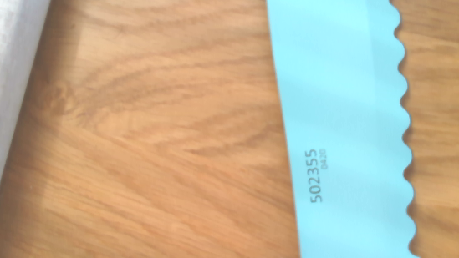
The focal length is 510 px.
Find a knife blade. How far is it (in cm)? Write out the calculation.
Position in the image: (340, 139)
Edges: (286, 134), (409, 122)
Size in pixels = sqrt((409 - 286)**2 + (134 - 122)**2) = 124 px
Actual size ~ 3.6 cm
Depth = focal length * actual size / size in pixels = 510 * 3.6 / 124 = 14.8 cm
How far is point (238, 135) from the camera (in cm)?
15.2
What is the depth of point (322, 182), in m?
0.144
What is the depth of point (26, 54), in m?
0.143
